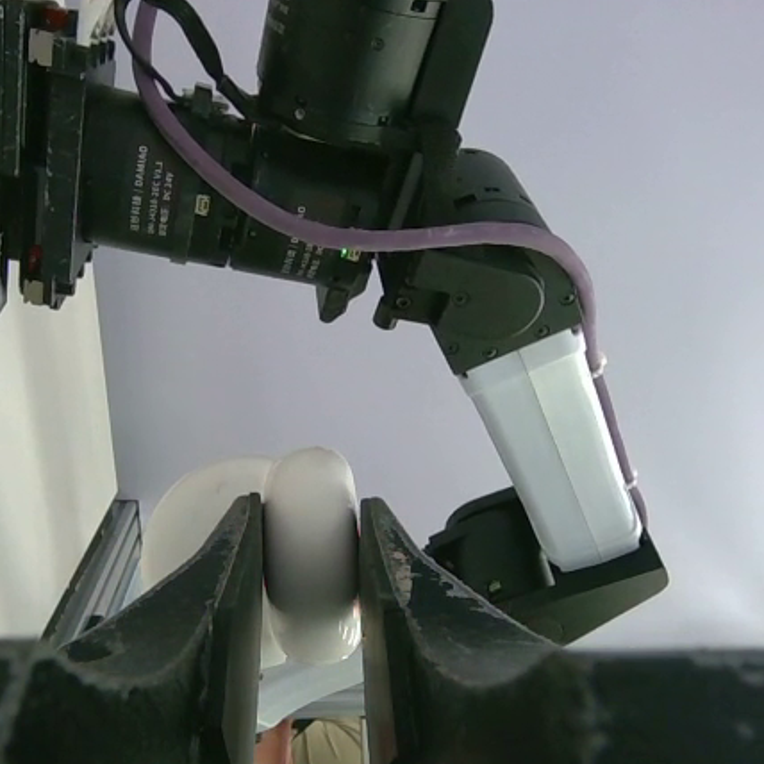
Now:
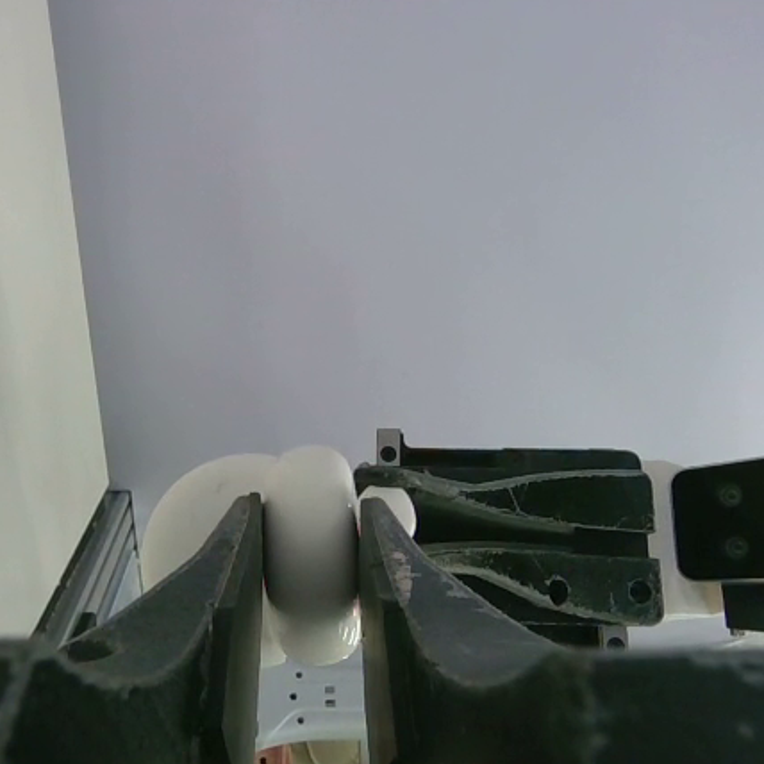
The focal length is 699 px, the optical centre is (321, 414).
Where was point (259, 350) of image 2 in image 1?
[267, 361]
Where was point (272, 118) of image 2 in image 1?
hidden
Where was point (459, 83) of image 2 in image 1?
hidden
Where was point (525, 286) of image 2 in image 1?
hidden
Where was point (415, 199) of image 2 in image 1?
hidden
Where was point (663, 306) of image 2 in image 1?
[661, 322]
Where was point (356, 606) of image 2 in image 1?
moved
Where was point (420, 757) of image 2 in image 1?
on the gripper
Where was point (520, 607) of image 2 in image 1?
moved
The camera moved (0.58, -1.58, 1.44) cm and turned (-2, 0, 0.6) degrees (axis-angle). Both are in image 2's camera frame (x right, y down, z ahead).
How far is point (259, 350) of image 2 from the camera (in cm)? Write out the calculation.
Match in image 1: (267, 361)
Lens distortion: small
Corrected for the turn = (267, 361) rotated by (2, 0, -0.6) degrees = (266, 337)
Disparity in y = 337 - 350 = -13 px
Pixels from centre = 337 - 414 = -77 px
Depth = (focal length * move down - pixels from centre * move ahead) / disparity = (699 * (-1.58) - (-77) * 1.44) / (-13) = (-1104.42 - (-110.88)) / (-13) = -993.54 / (-13) = 76.4 cm
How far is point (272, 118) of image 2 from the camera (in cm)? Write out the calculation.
Match in image 1: hidden, so can't triangulate
Depth by eye ~ 68.4 cm
